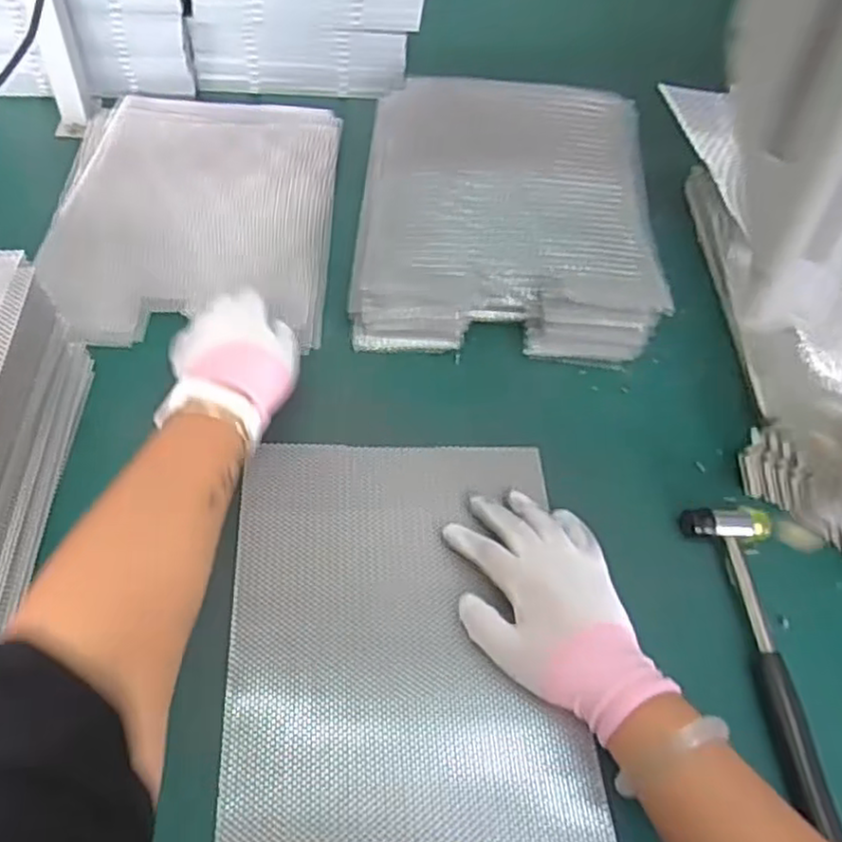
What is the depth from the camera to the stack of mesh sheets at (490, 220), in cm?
70.1
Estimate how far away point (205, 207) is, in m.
0.70
